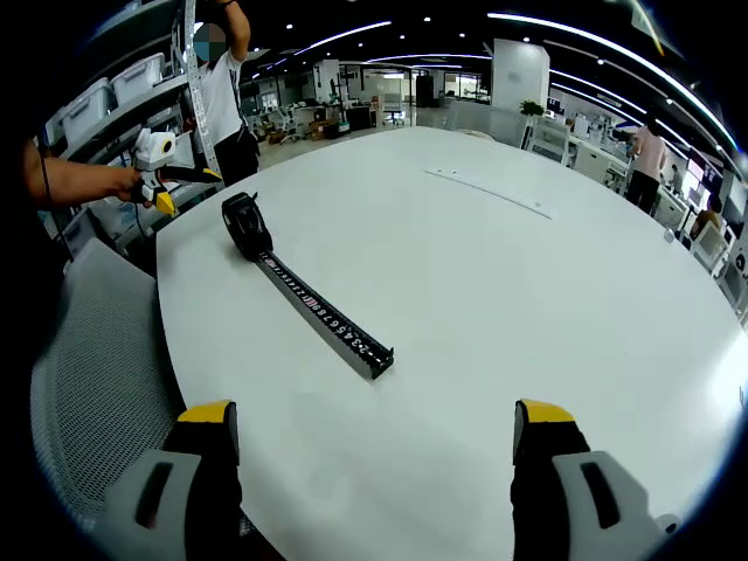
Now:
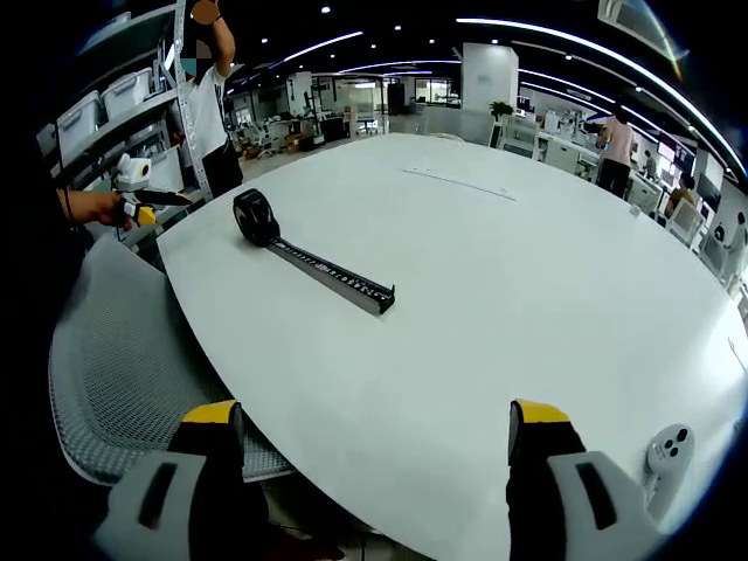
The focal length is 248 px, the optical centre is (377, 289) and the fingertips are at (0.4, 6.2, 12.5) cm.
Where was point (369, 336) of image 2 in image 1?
[360, 401]
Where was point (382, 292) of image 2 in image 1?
[378, 352]
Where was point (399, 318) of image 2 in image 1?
[396, 386]
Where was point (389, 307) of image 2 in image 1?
[385, 370]
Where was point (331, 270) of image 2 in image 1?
[320, 308]
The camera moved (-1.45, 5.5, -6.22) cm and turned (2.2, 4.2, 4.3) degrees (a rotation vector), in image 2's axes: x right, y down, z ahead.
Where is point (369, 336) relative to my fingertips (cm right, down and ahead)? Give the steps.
In image 1: (360, 401)
Lens distortion: too large to triangulate
Depth ≈ 23.7 cm
Right of the camera = (x − centre x) × depth ÷ focal length = (369 − 377) × 23.7 ÷ 248 = -0.8 cm
Down from the camera = (y − centre y) × depth ÷ focal length = (336 − 289) × 23.7 ÷ 248 = 4.5 cm
Offset = (right, down, depth) − fingertips = (-0.8, 4.5, 23.7) − (0.4, 6.2, 12.5) = (-1.2, -1.7, 11.2) cm
Between the fingers? no
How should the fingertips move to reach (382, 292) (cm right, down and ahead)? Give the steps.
In image 1: (378, 352)
Lens distortion: small
Corrected for the turn = (378, 352) rotated by (-2.2, -4.2, -4.3) degrees = (365, 363)
Disparity in y = 363 − 292 = 71 px
Pixels from centre = 363 − 289 = 74 px
Depth = (focal length × move down − pixels from centre × move ahead) ÷ disparity = (248 × 5.5 − 74 × (-6.22)) ÷ 71 = (1364 − (-460.28)) ÷ 71 = 1824.28 ÷ 71 = 25.7 cm
Right of the camera = (x − centre x) × depth ÷ focal length = (382 − 377) × 25.7 ÷ 248 = 0.5 cm
Down from the camera = (y − centre y) × depth ÷ focal length = (292 − 289) × 25.7 ÷ 248 = 0.3 cm
Offset = (right, down, depth) − fingertips = (0.5, 0.3, 25.7) − (0.4, 6.2, 12.5) = (0.1, -5.9, 13.2) cm
Between the fingers? no
